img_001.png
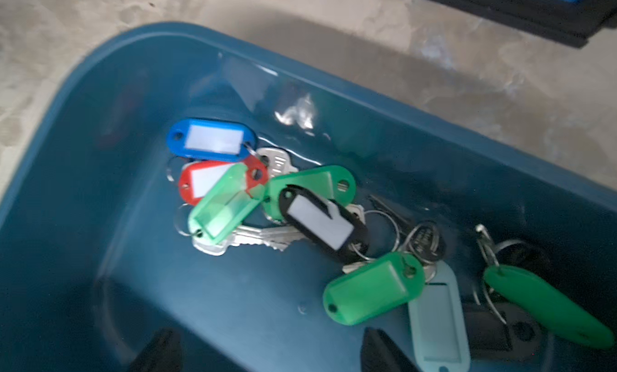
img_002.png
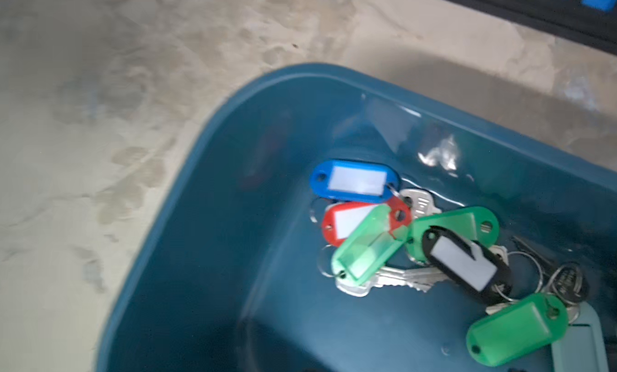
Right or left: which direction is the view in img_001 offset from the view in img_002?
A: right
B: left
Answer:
A
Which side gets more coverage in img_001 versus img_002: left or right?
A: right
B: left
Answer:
A
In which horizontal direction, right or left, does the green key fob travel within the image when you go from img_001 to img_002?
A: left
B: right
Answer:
B
